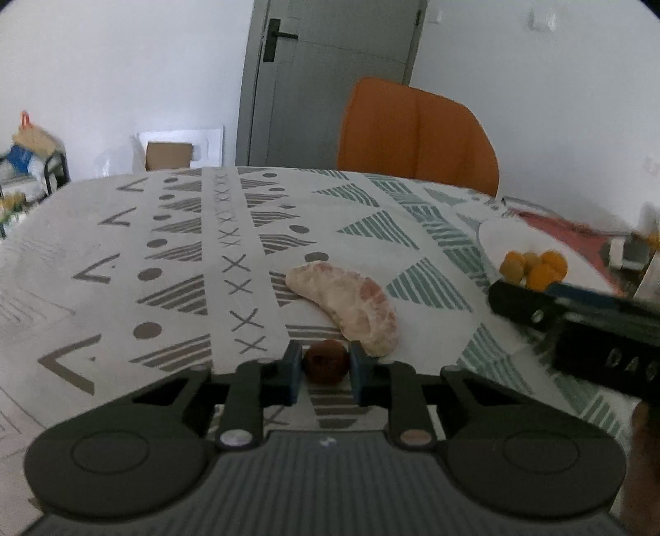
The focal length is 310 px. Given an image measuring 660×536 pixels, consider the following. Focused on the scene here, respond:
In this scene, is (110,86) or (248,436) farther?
(110,86)

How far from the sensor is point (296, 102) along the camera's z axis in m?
1.392

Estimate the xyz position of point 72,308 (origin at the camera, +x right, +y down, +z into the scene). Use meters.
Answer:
(-0.175, 0.023, 0.156)

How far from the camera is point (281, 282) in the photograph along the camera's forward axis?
0.217 m

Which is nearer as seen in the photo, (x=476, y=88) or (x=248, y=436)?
(x=248, y=436)

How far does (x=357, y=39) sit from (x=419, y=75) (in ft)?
1.270

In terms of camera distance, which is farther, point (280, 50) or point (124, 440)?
point (280, 50)

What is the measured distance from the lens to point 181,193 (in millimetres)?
307

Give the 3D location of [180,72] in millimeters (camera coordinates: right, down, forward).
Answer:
(-713, -985, 1124)

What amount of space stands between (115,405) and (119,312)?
13.2 cm

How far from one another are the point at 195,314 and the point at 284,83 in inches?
59.29

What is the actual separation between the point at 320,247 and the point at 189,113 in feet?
4.774

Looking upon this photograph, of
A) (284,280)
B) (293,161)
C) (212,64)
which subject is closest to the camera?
(284,280)

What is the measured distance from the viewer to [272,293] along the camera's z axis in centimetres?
20.9

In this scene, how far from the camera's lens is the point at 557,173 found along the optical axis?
2.443 ft

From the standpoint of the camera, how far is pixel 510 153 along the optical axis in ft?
3.036

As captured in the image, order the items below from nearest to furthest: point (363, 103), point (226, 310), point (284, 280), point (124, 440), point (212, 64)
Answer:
1. point (124, 440)
2. point (226, 310)
3. point (284, 280)
4. point (363, 103)
5. point (212, 64)

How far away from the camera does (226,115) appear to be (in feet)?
4.406

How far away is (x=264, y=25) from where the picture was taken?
1.082m

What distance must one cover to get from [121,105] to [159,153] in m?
0.364

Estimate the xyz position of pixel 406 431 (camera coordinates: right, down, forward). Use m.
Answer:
(0.018, 0.036, 0.062)

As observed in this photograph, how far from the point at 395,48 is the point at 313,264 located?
1684mm

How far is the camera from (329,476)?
48mm
